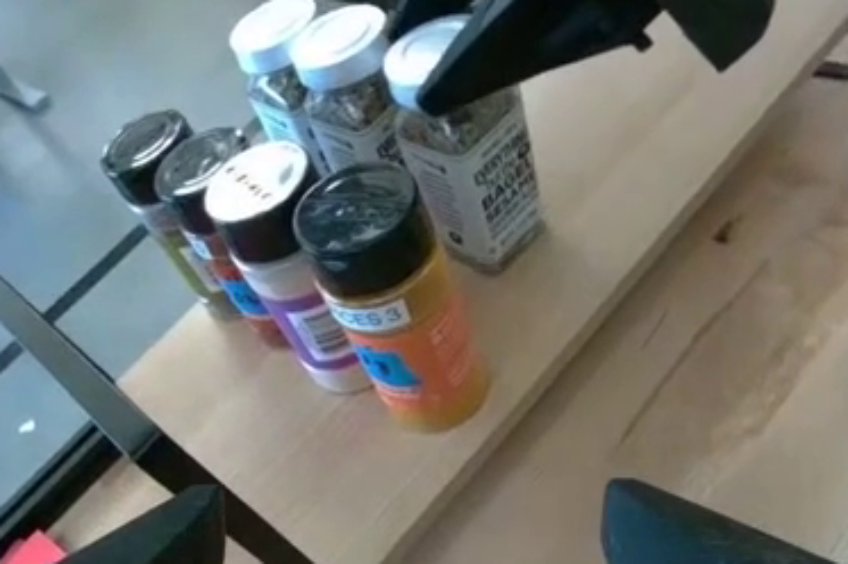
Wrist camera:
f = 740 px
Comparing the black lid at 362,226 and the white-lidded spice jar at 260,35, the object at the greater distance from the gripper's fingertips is the white-lidded spice jar.
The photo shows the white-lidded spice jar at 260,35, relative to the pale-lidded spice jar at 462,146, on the left.
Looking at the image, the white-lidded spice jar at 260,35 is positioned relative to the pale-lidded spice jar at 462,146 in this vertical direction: up.
